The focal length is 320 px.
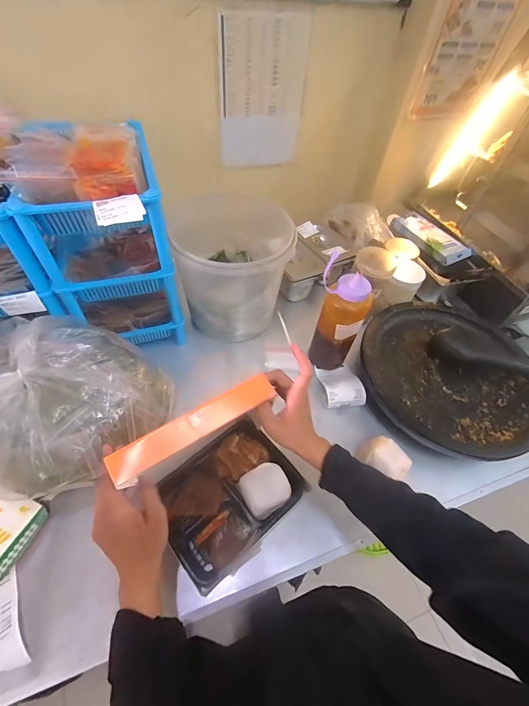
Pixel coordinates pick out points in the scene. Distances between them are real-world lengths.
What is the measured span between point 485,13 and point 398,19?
0.18 meters

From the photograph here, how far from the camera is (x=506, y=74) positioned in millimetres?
719

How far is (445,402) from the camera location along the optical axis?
635 millimetres

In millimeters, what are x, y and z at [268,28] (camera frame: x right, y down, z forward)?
(9, -685, 672)

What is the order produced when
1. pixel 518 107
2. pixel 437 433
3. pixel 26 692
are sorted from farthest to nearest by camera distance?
pixel 518 107, pixel 437 433, pixel 26 692

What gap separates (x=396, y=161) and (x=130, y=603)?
43.97 inches

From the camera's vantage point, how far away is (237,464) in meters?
0.53

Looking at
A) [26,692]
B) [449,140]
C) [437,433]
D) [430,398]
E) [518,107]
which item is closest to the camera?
[26,692]

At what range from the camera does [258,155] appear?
0.86 metres

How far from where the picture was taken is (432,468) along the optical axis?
2.313 feet

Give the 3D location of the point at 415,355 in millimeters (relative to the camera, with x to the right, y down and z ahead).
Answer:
(338, 5, 710)

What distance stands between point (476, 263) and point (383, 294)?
11.81 inches

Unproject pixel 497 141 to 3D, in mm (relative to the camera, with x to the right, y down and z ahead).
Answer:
(547, -497, 746)

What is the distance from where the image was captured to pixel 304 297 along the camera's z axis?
80.9 centimetres

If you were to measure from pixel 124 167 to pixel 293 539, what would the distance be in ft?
1.98

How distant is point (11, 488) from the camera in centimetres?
41.3

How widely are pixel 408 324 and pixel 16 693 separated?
0.88 metres

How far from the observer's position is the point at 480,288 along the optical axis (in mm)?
835

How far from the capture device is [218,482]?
51.8 cm

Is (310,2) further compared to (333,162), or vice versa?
(333,162)

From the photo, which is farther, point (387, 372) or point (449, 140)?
point (449, 140)

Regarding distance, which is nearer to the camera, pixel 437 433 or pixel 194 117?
pixel 437 433

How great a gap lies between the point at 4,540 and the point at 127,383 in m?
0.26
